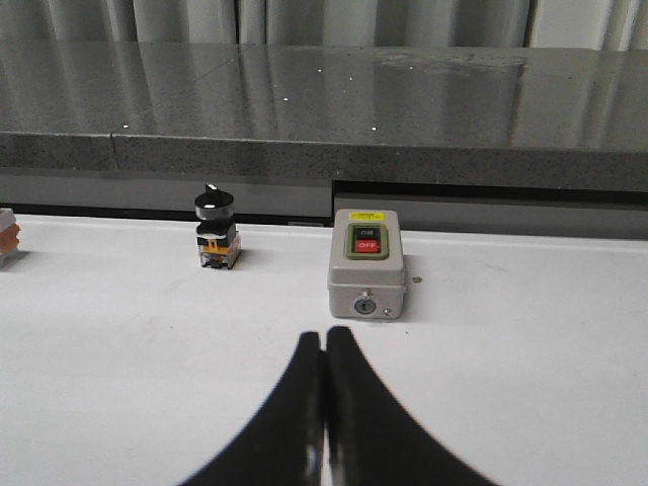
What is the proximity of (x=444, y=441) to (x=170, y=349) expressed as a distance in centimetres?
20.1

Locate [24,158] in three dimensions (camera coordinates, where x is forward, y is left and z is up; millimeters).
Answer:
(520, 306, 75)

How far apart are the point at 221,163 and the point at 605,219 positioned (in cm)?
38.9

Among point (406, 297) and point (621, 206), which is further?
point (621, 206)

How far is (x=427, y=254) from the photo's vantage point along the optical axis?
48.3 cm

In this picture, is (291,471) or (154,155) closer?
(291,471)

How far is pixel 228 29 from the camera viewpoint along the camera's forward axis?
103.9 centimetres

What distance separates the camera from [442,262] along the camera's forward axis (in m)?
0.470

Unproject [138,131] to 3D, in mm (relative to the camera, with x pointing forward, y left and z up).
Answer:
(513, 187, 102)

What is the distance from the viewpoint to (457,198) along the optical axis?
510 millimetres

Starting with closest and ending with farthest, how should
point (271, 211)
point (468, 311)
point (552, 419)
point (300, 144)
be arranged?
point (552, 419), point (468, 311), point (300, 144), point (271, 211)

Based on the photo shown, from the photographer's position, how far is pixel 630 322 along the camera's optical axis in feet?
1.292

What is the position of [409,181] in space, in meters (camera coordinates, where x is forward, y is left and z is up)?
(0.488, -0.087, 0.049)

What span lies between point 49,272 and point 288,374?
1.440 feet

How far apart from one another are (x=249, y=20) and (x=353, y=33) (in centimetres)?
21.9

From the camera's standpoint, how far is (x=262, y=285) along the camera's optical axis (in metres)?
0.441

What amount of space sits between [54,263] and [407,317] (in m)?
0.329

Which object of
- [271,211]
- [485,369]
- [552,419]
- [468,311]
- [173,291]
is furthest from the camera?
[271,211]

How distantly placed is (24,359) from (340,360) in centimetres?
34.5

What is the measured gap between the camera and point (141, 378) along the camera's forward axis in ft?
1.127

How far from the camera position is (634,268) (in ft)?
1.514

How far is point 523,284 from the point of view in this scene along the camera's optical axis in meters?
0.440
